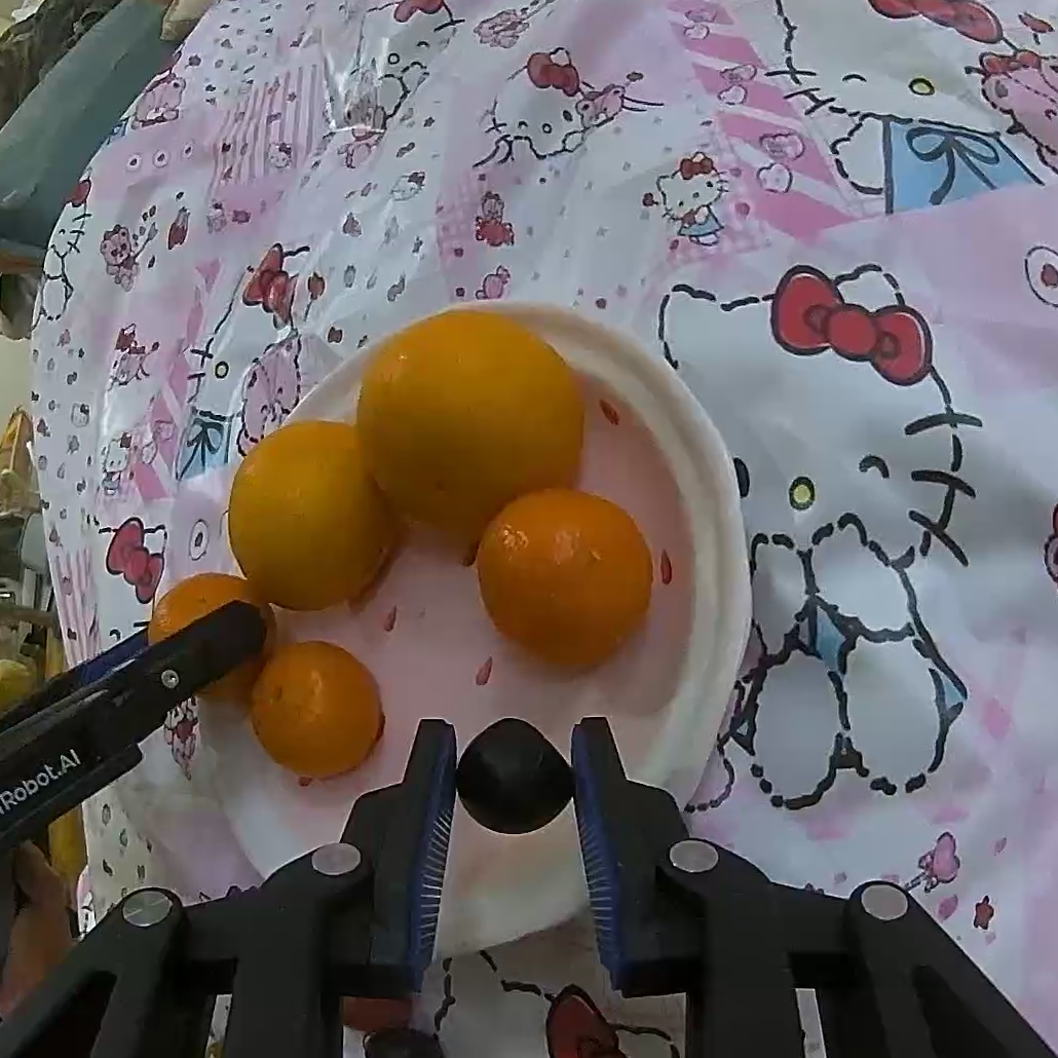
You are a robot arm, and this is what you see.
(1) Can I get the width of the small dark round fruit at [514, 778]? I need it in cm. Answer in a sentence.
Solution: It measures about 2.2 centimeters.
